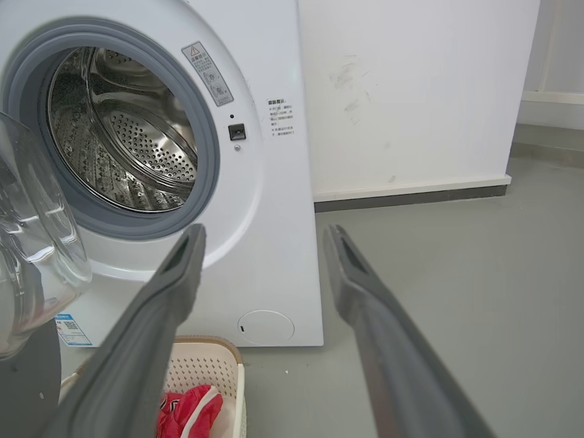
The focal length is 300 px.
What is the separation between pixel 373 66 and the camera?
898mm

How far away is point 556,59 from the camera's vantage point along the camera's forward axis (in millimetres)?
1185

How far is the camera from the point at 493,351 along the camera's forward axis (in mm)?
628

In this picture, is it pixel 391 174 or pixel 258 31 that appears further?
pixel 391 174

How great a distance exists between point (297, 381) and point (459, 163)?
86.9 centimetres

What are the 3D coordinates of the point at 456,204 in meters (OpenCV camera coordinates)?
(0.564, -0.050, 1.097)

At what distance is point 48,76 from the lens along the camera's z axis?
40.9 cm

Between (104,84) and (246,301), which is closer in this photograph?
(246,301)

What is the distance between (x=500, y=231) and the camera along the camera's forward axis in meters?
0.951

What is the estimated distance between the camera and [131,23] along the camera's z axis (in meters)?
0.343

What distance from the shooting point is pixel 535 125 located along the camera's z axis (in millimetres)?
1339

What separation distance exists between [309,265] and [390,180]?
677mm

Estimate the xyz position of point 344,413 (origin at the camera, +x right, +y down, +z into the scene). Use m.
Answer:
(0.093, 0.349, 0.549)

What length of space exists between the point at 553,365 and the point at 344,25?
0.919 meters

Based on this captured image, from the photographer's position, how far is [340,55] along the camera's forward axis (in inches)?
34.68

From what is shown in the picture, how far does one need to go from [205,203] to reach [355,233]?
0.642 metres

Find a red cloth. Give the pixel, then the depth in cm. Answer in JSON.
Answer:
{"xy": [187, 406], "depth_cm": 49.6}

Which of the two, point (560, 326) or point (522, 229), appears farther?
point (522, 229)
